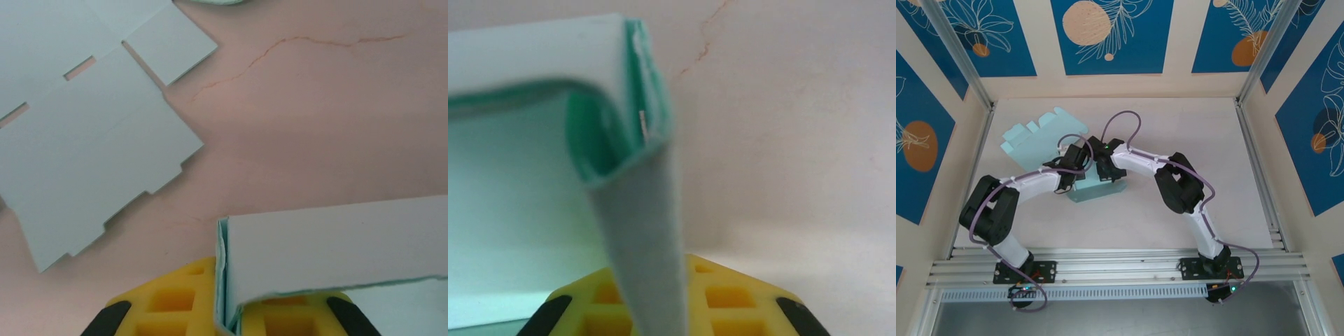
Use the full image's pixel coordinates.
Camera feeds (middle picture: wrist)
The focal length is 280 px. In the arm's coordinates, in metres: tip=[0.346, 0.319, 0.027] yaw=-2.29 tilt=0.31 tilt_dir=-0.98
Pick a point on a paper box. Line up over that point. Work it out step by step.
Paper box: pixel (647, 231)
Where the gripper would land: (672, 253)
Offset right in the image ≈ -0.009 m
Offset up in the image ≈ 0.012 m
Image right, in the arm's axes = (cos(yaw), sin(yaw)) = (cos(-2.29), sin(-2.29)) = (-0.659, -0.752)
Image up, in the arm's axes = (-sin(yaw), cos(yaw)) = (0.752, -0.659)
Move = offset right · image right + offset up · image up = -0.009 · (-0.659, -0.752) + 0.012 · (0.752, -0.659) = (0.015, -0.001) m
Goal = tip + move = (0.346, 0.319) + (0.015, -0.001) = (0.361, 0.318) m
Distance to move = √(0.015² + (-0.001)²) = 0.015 m
Already lined up (within 0.02 m)? 0.015 < 0.02, so yes
